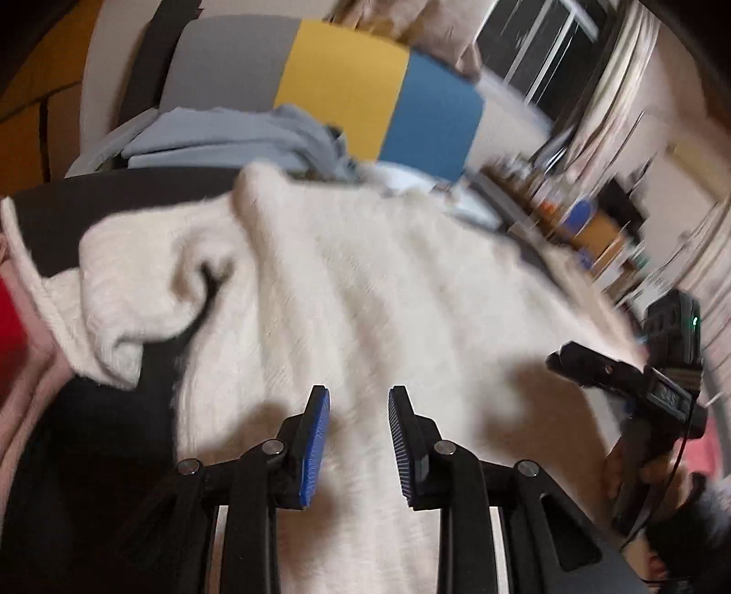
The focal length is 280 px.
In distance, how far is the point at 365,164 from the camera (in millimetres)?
803

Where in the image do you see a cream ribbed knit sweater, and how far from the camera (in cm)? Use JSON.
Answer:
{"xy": [375, 293], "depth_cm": 23.1}

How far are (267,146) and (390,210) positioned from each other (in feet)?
1.314

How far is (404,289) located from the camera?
0.816 feet

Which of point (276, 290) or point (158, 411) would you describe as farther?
point (276, 290)

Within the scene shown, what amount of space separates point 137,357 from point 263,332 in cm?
9.0

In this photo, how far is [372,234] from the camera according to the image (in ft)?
0.949

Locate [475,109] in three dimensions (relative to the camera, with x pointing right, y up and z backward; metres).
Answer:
(0.453, 0.822, -0.840)

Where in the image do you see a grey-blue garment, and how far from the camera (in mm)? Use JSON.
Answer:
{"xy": [237, 137], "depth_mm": 496}

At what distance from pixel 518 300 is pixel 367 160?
76.0 centimetres

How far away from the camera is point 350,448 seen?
14.5 centimetres

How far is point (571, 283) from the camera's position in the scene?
21.94 inches

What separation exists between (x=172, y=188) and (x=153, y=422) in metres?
0.282

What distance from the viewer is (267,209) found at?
0.775 feet

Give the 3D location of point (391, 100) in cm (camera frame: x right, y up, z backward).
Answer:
(9.7, 71.3, -73.6)

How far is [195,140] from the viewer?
44.8 centimetres

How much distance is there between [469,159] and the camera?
4.145ft

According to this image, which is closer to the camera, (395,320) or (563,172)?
(395,320)

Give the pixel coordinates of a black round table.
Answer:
(91, 439)

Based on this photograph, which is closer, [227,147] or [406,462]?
[406,462]
